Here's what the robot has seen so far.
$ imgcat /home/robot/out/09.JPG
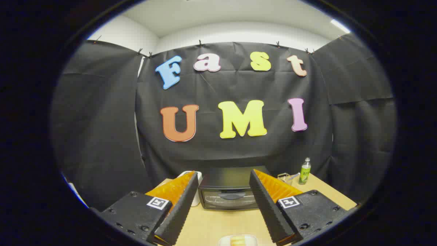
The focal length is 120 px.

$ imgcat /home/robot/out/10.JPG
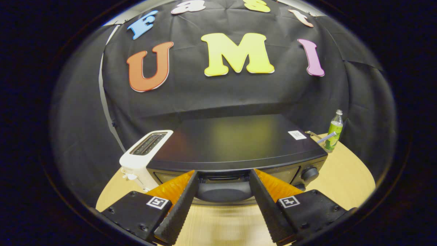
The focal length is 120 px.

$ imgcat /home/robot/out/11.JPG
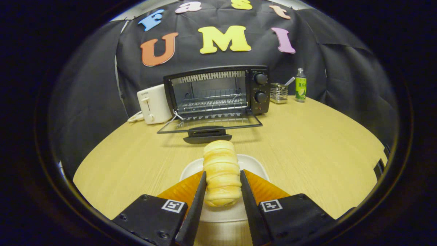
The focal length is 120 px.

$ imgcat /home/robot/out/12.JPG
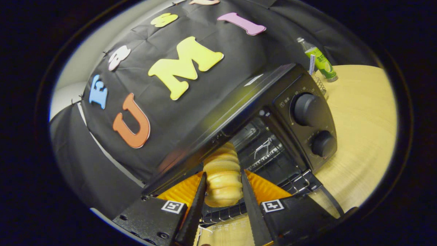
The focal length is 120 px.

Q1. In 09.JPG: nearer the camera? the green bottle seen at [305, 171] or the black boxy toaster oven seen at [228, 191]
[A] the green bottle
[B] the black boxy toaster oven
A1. B

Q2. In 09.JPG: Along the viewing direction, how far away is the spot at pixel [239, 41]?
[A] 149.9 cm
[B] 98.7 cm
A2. B

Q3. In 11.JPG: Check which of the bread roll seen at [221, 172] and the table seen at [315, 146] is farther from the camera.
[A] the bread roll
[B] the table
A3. B

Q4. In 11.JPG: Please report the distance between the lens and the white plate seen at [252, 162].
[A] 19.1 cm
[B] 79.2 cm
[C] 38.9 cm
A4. A

